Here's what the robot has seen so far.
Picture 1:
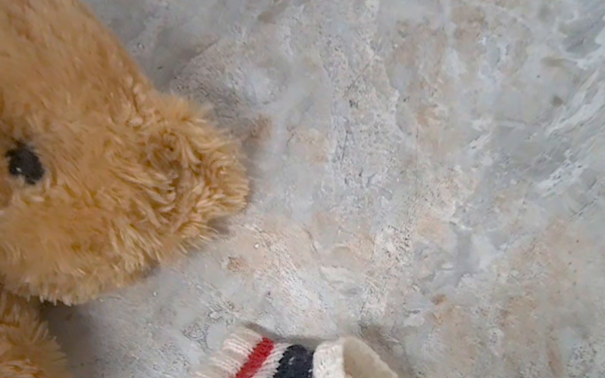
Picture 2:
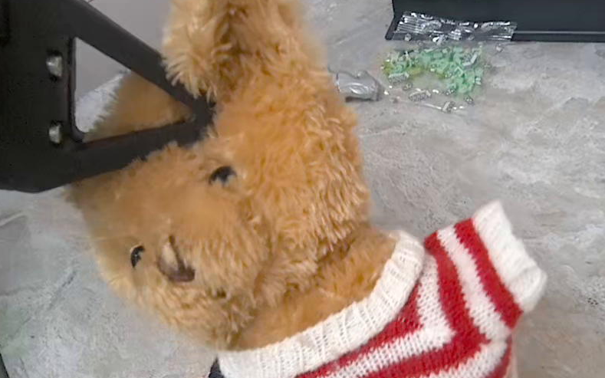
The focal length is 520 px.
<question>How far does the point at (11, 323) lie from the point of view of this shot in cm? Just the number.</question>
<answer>40.9</answer>
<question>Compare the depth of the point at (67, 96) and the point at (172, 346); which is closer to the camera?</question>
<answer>point at (67, 96)</answer>
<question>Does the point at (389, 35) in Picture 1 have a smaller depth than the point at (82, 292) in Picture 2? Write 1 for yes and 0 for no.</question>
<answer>1</answer>
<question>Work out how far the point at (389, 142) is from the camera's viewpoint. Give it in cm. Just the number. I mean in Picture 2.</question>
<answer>44.1</answer>
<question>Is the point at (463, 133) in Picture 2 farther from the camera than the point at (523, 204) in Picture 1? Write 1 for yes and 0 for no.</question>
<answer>1</answer>
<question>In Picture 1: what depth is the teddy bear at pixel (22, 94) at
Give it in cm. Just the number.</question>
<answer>20.8</answer>
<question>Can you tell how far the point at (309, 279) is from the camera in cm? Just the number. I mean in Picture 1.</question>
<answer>22.5</answer>
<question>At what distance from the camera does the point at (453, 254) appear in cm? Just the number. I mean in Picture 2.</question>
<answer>18.4</answer>
